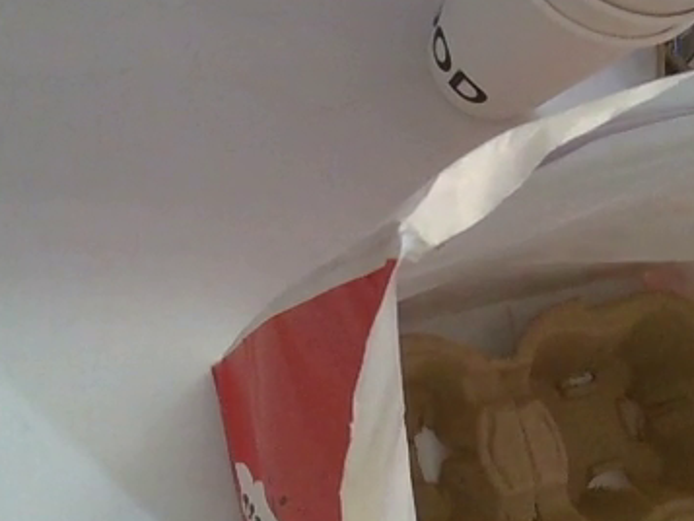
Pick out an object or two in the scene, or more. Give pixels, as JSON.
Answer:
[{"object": "carrier", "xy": [574, 450]}]

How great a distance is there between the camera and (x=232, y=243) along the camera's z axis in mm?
327

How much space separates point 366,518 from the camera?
0.255 feet

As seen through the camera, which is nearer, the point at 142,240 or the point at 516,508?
the point at 516,508

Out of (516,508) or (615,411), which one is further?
(615,411)

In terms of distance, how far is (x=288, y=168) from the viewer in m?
0.34

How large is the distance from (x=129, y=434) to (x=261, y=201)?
111mm

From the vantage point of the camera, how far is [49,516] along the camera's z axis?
0.29 meters

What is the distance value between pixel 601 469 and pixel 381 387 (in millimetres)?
247

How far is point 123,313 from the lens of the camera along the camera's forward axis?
12.25 inches

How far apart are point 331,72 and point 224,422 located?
162 millimetres

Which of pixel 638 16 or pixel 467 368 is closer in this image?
pixel 638 16

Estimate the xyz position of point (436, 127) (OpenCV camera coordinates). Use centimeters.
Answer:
(4.2, -6.1, 35.7)

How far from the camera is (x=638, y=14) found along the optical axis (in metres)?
0.24

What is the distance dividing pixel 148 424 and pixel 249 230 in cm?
9.1

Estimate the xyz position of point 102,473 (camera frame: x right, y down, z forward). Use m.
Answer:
(-0.097, 0.084, 0.298)

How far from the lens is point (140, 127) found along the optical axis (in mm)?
327

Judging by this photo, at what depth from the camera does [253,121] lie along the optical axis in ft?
1.11
